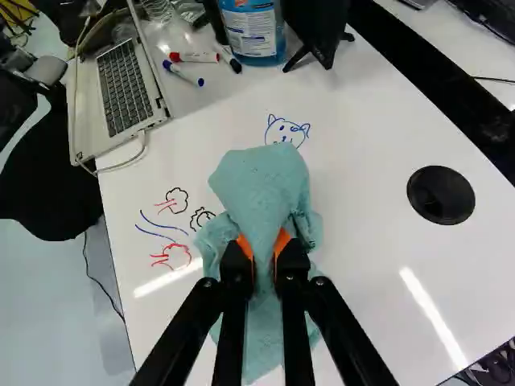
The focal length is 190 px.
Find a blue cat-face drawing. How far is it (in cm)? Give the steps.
Pixel: (286, 130)
Endpoints: (266, 128), (307, 138)
Size in pixels = sqrt((307 - 266)^2 + (138 - 128)^2) = 42 px
Real size ≈ 7.6 cm
Depth = focal length * real size / size in pixels = 190 * 7.6 / 42 = 34.4 cm
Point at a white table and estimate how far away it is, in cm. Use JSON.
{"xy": [357, 282], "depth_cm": 26.0}
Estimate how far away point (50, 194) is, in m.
0.613
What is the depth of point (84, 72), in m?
0.465
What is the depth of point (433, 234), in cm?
26.2
